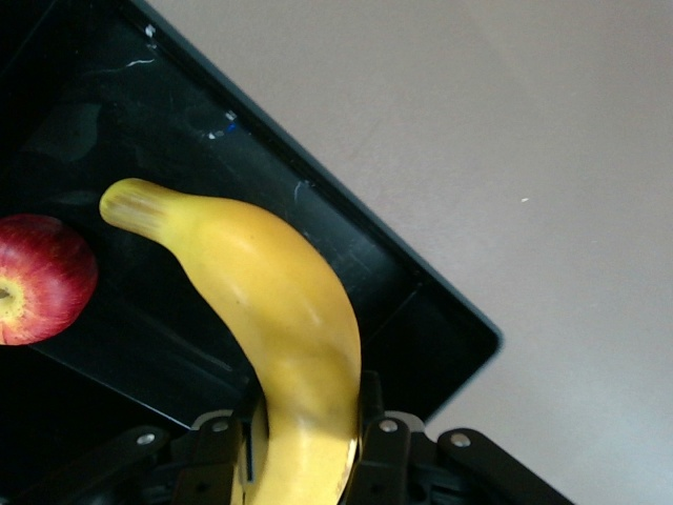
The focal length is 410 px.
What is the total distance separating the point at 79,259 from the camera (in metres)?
0.24

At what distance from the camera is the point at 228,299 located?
12.9 cm

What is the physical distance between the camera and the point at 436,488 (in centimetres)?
10.6

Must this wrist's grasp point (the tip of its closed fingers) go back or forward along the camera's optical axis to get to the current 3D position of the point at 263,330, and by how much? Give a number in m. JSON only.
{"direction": "back", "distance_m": 0.035}

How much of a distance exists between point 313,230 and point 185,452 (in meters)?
0.20

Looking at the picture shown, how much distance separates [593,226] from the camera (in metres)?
0.35

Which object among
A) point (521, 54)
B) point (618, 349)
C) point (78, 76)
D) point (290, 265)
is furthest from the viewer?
point (618, 349)

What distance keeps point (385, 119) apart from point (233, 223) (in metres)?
0.19

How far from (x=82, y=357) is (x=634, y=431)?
0.55 metres

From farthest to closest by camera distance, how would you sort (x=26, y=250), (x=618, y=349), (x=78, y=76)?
(x=618, y=349), (x=78, y=76), (x=26, y=250)

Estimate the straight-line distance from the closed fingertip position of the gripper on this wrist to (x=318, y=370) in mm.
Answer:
40

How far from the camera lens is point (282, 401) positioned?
0.14m

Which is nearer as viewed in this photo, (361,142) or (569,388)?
(361,142)

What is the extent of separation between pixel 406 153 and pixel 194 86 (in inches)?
5.84

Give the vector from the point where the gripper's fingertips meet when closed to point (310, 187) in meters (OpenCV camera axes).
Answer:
(-0.010, -0.111, 0.123)

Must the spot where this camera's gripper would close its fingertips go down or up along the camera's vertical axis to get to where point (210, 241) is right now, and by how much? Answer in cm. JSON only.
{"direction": "up", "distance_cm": 6.7}

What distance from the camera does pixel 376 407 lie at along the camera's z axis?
0.13m

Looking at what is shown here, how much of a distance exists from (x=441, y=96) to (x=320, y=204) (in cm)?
11.4

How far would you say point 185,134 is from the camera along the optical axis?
0.854 feet

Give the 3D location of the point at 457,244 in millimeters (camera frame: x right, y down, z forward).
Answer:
(95, -10, 328)

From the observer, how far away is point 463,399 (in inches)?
15.17

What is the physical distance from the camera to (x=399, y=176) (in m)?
0.30

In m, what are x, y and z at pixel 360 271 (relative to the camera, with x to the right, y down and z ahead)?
(0.016, 0.012, 0.316)

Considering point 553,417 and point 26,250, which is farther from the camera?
point 553,417

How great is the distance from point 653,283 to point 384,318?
26.8 cm

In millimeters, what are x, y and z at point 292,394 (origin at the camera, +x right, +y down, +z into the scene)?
(-16, 45, 134)
